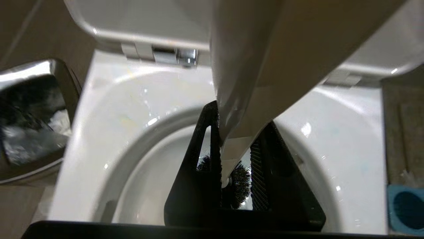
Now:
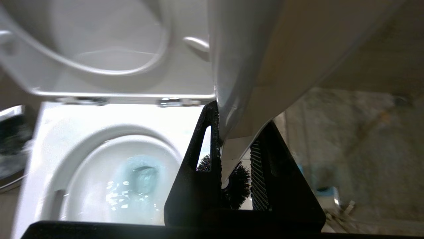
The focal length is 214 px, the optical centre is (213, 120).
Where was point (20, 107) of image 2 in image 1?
[49, 63]
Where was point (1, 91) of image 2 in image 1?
[29, 41]
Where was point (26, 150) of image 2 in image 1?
[54, 124]
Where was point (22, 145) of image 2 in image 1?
[49, 117]
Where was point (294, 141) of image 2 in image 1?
[391, 153]
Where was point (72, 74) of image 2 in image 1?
out of view
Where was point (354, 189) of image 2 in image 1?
out of view
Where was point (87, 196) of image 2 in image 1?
[143, 208]
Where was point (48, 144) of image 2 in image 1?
[97, 123]
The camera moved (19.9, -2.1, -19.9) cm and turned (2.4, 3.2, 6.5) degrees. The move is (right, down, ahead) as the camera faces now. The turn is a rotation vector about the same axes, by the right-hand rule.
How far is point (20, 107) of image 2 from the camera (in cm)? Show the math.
Match in image 1: (49, 63)
Lens distortion: small
With the camera's turn undone = (49, 63) rotated by (-2.4, -3.2, -6.5) degrees = (26, 90)
Parallax in y = 90 - 107 = -17 px
Pixels from centre = 90 - 120 = -30 px
Depth = (focal length * move down - pixels from centre * move ahead) / parallax = (214 * (-2.1) - (-30) * (-19.9)) / (-17) = (-449.4 - 597) / (-17) = -1046.4 / (-17) = 61.6 cm
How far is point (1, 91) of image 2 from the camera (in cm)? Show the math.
Match in image 1: (29, 41)
Lens distortion: small
With the camera's turn undone = (29, 41) rotated by (-2.4, -3.2, -6.5) degrees = (2, 70)
Parallax in y = 70 - 91 = -21 px
Pixels from centre = 70 - 120 = -50 px
Depth = (focal length * move down - pixels from centre * move ahead) / parallax = (214 * (-2.1) - (-50) * (-19.9)) / (-21) = (-449.4 - 995) / (-21) = -1444.4 / (-21) = 68.8 cm
